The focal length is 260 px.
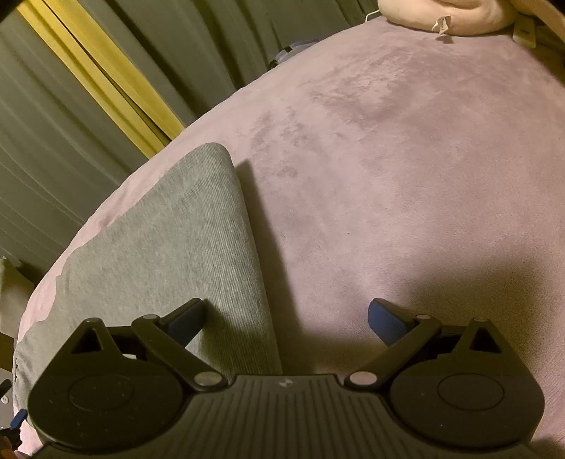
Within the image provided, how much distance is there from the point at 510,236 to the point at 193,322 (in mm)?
191

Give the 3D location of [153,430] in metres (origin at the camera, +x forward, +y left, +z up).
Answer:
(0.036, 0.026, -0.038)

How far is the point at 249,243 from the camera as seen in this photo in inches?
6.34

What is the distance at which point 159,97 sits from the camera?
933 millimetres

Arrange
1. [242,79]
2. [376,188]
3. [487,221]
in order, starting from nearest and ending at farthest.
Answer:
1. [487,221]
2. [376,188]
3. [242,79]

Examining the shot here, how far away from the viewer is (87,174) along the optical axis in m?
1.002

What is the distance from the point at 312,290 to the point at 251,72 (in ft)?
3.893

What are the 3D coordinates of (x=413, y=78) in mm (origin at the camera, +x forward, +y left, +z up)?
(222, -140, 175)

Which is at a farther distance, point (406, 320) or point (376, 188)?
point (376, 188)

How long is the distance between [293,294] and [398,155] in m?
0.136

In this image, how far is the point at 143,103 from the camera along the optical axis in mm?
933

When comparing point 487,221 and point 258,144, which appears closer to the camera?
point 487,221

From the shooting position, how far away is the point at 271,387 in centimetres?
5.4

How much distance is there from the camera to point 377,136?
0.208 meters

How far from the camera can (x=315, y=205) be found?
0.204 metres

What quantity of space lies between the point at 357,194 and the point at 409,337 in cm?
13.5

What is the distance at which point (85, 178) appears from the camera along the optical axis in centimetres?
101.0
